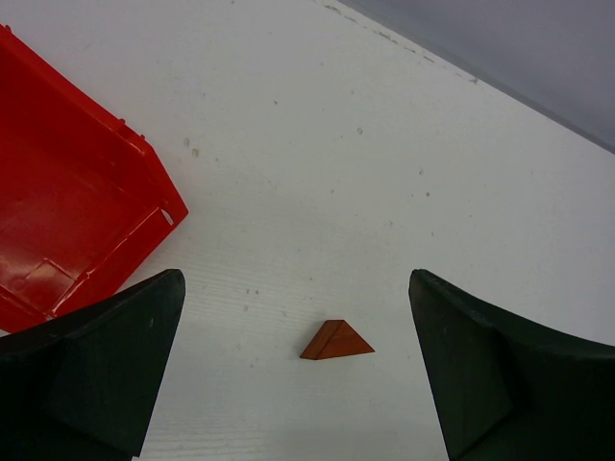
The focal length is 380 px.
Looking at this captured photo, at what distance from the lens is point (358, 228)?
0.381m

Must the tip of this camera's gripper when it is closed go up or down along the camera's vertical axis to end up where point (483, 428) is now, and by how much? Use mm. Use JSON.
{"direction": "down", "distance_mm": 22}

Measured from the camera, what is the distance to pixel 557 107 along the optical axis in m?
0.644

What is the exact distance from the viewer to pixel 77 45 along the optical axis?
295mm

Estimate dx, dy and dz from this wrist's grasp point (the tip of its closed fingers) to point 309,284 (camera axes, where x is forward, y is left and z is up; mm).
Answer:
(193, -5, -22)

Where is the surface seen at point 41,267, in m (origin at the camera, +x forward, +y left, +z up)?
(0.249, 0.183, -0.023)

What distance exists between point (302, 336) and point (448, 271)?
197mm

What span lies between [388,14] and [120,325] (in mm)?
525

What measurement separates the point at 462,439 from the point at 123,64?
34.9 centimetres

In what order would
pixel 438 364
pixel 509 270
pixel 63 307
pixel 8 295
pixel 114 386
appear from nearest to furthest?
pixel 114 386 < pixel 438 364 < pixel 63 307 < pixel 8 295 < pixel 509 270

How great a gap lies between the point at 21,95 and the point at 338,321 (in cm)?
27.7

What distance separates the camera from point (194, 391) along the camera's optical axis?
0.278 meters

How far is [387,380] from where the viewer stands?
35.6 centimetres

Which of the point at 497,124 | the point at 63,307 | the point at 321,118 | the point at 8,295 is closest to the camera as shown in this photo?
the point at 63,307

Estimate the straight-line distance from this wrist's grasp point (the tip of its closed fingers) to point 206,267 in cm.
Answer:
17.3

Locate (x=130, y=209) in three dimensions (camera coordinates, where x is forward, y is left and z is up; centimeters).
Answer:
(28.2, 13.9, 1.8)

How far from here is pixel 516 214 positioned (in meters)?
0.511

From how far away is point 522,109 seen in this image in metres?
0.584

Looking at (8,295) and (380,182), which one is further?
(380,182)

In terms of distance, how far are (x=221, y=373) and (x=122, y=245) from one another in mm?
124

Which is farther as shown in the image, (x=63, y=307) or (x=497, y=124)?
(x=497, y=124)

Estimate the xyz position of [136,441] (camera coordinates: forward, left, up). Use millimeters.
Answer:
(109, 52, -61)

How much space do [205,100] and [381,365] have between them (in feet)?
0.970

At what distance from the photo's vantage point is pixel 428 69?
493 mm

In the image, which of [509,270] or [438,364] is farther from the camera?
[509,270]

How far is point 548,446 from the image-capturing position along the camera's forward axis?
0.068 metres

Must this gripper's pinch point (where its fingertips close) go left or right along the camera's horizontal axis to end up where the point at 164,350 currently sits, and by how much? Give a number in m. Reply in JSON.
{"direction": "left", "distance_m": 0.044}
